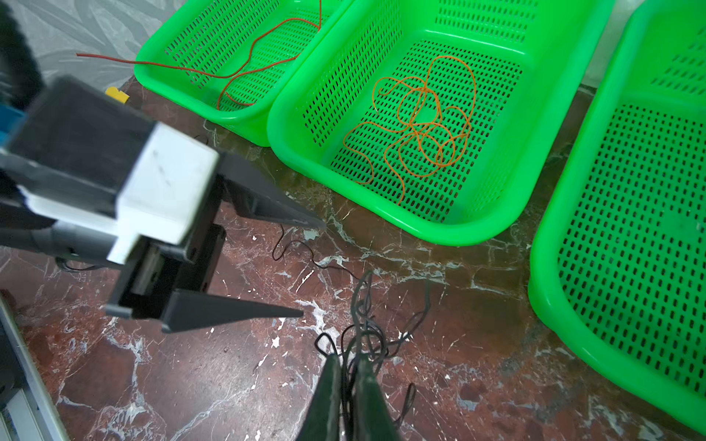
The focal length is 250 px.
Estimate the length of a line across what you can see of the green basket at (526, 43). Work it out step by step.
Physical size ≈ 26.2 cm
Edges: (326, 35), (555, 136)
Size in the image = √((555 - 326)² + (136 - 35)²) = 250 px
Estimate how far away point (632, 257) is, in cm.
24.7
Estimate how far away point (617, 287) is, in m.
0.240
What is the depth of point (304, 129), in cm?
31.1
